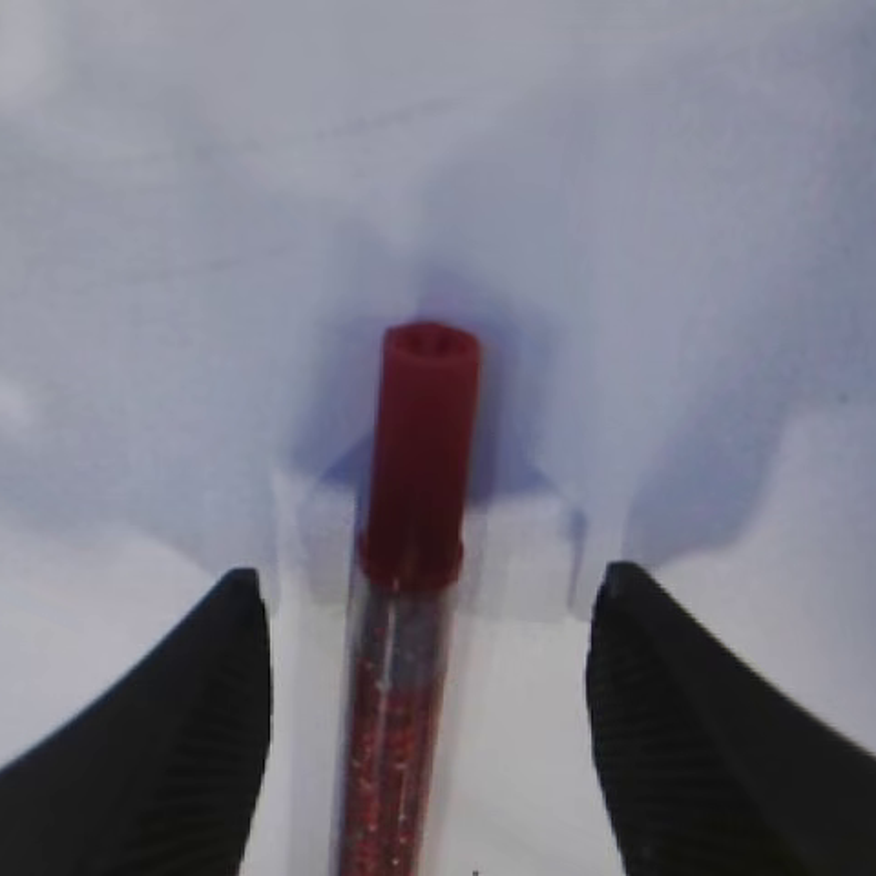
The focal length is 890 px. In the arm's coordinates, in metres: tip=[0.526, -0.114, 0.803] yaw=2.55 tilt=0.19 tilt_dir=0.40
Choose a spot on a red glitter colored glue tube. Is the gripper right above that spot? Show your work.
Red glitter colored glue tube: pixel (407, 623)
Going straight down, the gripper lands at: (424, 592)
Offset right in the image ≈ -0.001 m
Offset up in the image ≈ 0.000 m
Image right, in the arm's axes = (cos(yaw), sin(yaw)) = (cos(2.55), sin(2.55)) = (-0.830, 0.558)
Image up, in the arm's axes = (-sin(yaw), cos(yaw)) = (-0.558, -0.830)
Move = offset right * image right + offset up * image up = -0.001 * (-0.830, 0.558) + 0.000 * (-0.558, -0.830) = (0.001, -0.001) m
New position = tip + move = (0.526, -0.114) + (0.001, -0.001) = (0.527, -0.115) m
Distance to move = sqrt(0.001^2 + (-0.001)^2) = 0.001 m
Lined up (within 0.02 m)? 0.001 < 0.02, so yes
